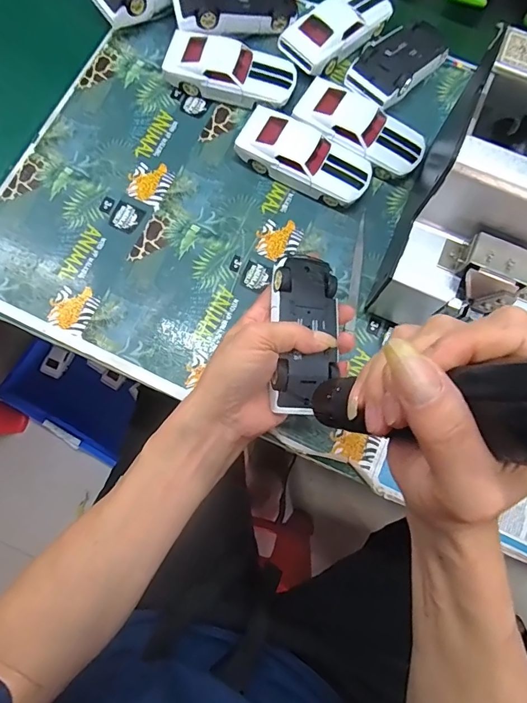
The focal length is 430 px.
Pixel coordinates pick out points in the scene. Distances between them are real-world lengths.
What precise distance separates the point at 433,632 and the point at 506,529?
155 mm

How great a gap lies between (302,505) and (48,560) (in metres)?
0.79

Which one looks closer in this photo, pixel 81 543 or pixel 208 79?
pixel 81 543

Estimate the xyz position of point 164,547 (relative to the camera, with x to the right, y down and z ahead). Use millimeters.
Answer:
(-75, 149, 323)

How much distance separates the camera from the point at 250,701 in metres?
0.39

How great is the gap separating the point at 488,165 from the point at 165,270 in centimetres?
27.2

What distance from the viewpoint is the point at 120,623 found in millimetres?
323

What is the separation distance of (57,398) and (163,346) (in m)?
0.82

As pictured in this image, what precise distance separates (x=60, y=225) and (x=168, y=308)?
134 mm

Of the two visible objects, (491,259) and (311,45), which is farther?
(311,45)

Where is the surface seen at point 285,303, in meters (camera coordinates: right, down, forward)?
(0.017, -0.038, 0.336)

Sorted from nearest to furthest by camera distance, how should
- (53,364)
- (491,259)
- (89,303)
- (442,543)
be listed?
(442,543)
(491,259)
(89,303)
(53,364)

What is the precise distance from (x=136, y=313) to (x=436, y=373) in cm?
30.0

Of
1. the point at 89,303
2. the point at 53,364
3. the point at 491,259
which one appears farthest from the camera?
the point at 53,364

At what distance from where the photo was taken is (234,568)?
535mm

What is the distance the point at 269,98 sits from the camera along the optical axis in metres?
0.42

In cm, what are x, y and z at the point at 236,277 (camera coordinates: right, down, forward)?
(-2.6, -6.9, 40.1)

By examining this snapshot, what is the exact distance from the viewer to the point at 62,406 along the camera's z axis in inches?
42.20

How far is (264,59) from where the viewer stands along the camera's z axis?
427 millimetres

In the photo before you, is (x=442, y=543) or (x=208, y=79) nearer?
(x=442, y=543)

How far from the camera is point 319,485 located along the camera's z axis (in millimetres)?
1016

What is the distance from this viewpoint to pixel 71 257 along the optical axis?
400 millimetres

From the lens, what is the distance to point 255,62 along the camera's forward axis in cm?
42.4
